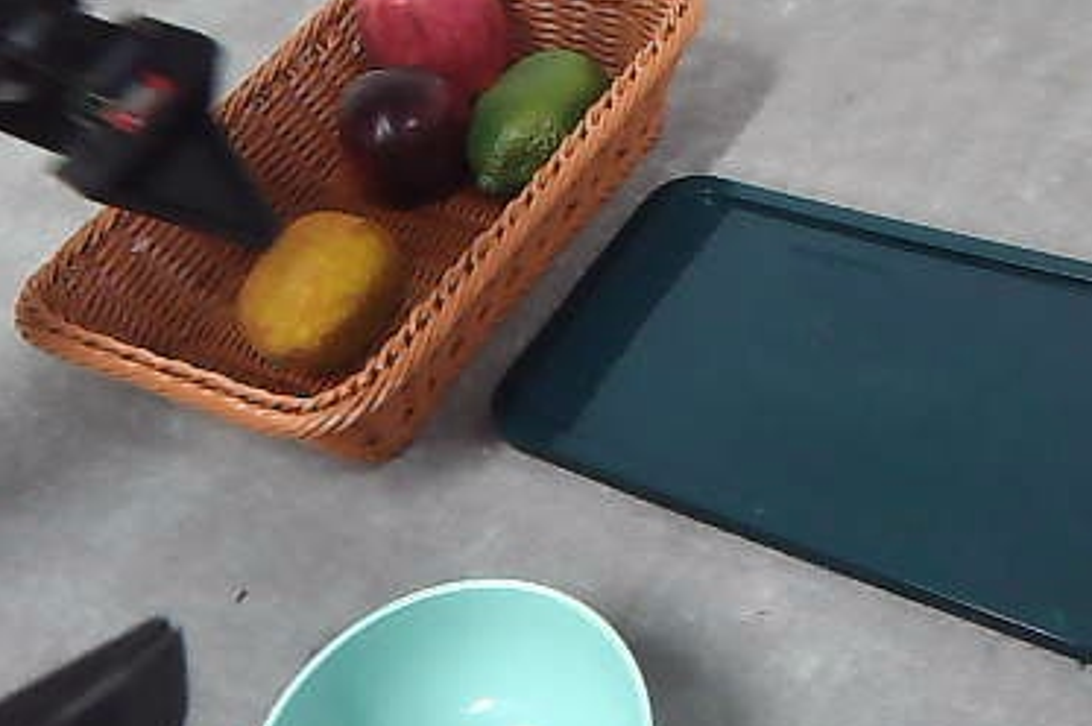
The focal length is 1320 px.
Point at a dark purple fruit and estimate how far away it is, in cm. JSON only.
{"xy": [402, 124], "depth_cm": 57.6}
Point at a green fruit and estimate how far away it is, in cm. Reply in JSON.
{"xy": [534, 118], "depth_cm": 56.7}
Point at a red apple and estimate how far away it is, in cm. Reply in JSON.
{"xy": [437, 16], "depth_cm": 60.9}
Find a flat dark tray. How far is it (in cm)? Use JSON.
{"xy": [885, 405], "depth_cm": 48.9}
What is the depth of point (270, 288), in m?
0.525
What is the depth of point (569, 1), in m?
0.633
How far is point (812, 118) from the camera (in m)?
0.618
